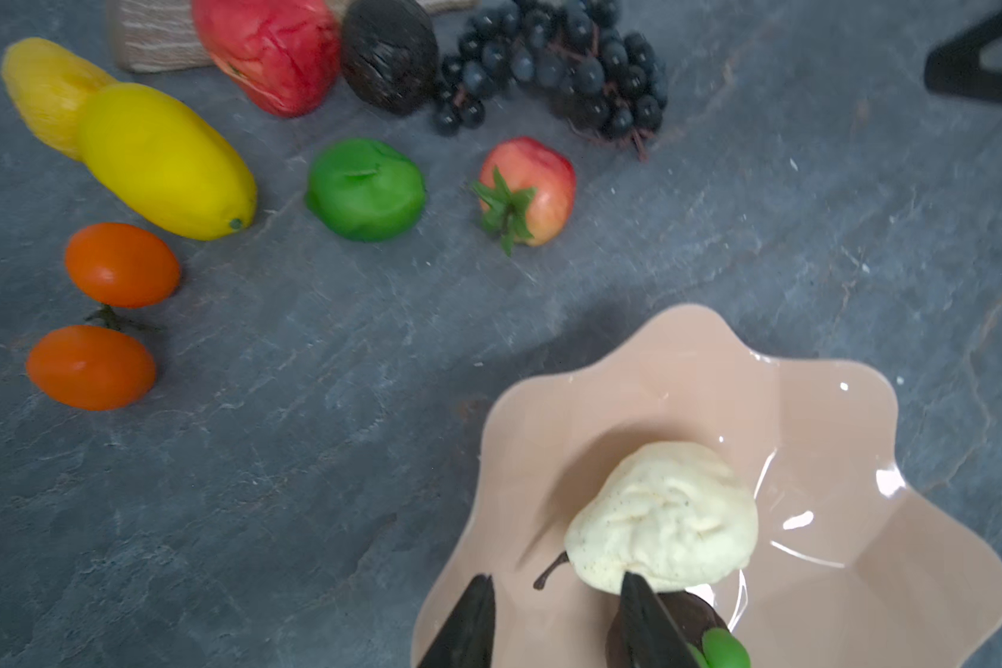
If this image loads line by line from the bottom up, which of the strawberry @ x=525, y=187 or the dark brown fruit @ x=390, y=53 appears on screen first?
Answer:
the strawberry
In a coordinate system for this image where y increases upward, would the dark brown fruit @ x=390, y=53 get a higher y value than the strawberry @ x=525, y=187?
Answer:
yes
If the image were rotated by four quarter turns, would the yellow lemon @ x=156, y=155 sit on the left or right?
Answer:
left
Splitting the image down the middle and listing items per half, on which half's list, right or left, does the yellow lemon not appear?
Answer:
right
